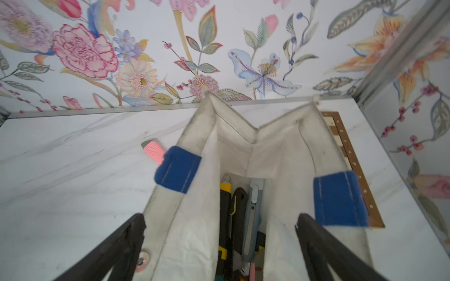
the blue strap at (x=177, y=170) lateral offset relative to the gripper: 4.3 centimetres to the left
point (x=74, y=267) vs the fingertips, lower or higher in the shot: lower
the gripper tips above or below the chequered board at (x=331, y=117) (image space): below
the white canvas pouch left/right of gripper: left
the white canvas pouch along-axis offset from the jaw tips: 3.8 centimetres
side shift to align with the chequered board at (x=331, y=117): 27.1 centimetres to the right
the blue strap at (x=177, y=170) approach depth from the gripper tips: 6.0 centimetres
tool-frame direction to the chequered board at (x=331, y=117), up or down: down
